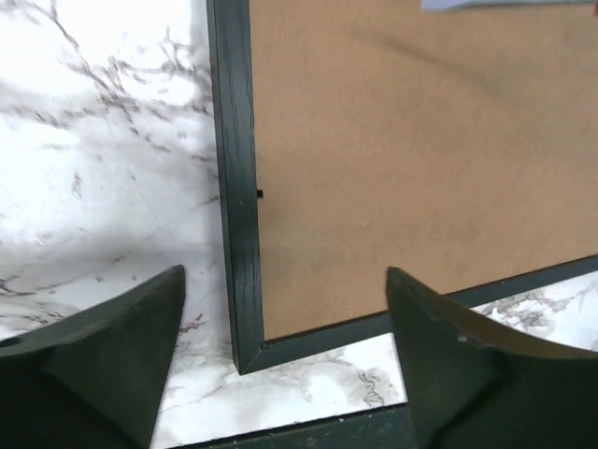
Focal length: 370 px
Prompt: Report the depth value at the surface at 281,290.
Response: Roughly 20.2 centimeters from the viewpoint.

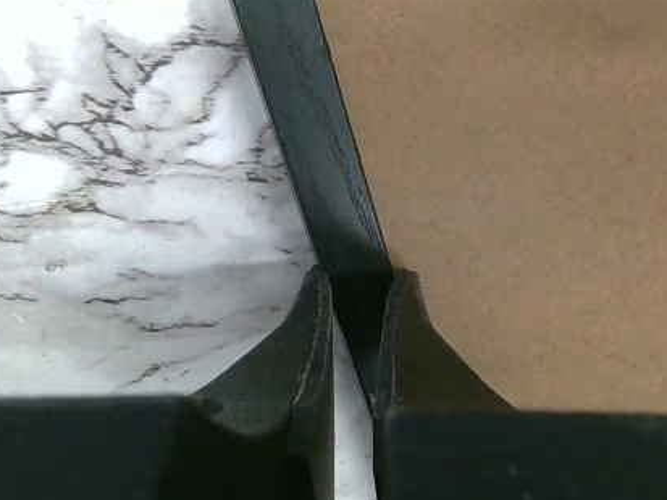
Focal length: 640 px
Prompt: Report the depth value at the surface at 470,483.
Response: Roughly 3.2 centimeters from the viewpoint.

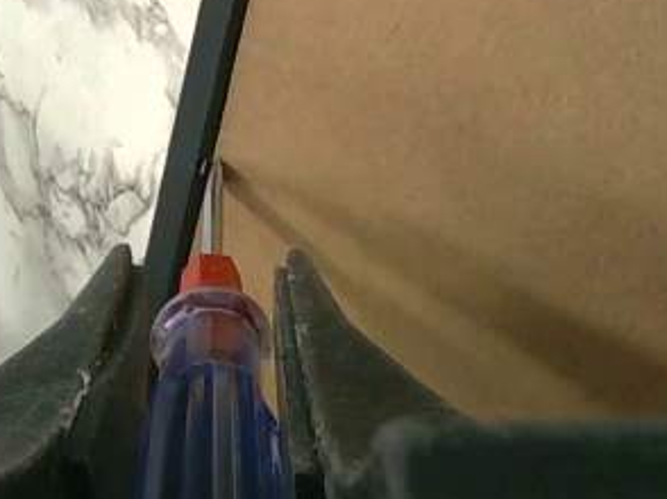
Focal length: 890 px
Prompt: Report the depth value at the surface at 107,452.
Response: Roughly 7.1 centimeters from the viewpoint.

